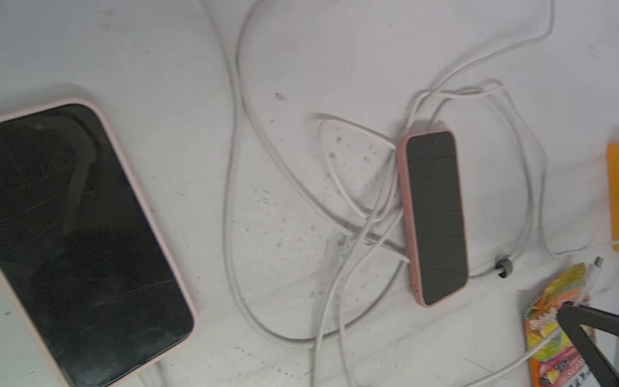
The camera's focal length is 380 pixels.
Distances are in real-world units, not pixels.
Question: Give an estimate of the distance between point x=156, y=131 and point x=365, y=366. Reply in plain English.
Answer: Point x=365, y=366 lies at a distance from point x=156, y=131 of about 25.1 centimeters.

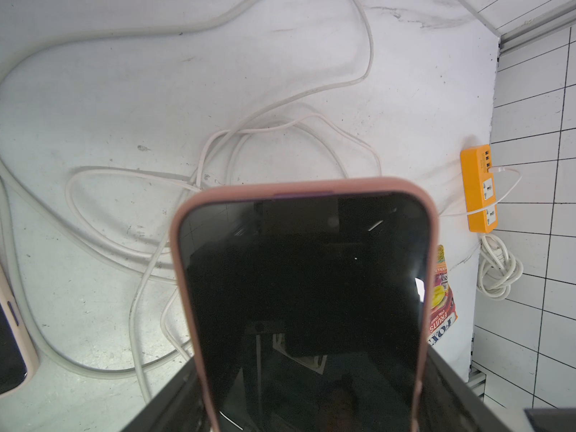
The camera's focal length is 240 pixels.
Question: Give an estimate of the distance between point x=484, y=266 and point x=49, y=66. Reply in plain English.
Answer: Point x=49, y=66 lies at a distance from point x=484, y=266 of about 73.9 centimeters.

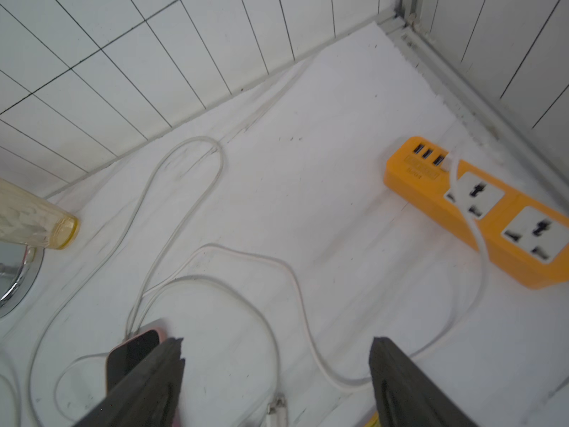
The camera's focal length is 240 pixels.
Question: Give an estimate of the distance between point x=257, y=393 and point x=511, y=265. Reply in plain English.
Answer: Point x=511, y=265 lies at a distance from point x=257, y=393 of about 25.4 centimeters.

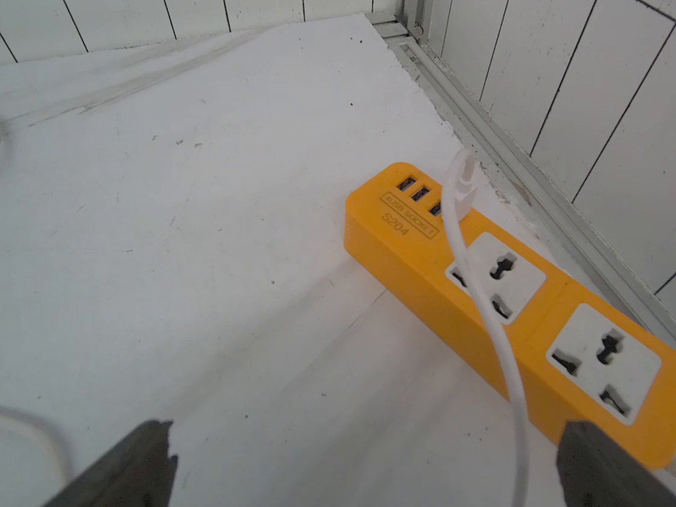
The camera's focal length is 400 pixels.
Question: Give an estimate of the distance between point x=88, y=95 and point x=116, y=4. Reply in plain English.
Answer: Point x=116, y=4 lies at a distance from point x=88, y=95 of about 8.5 centimeters.

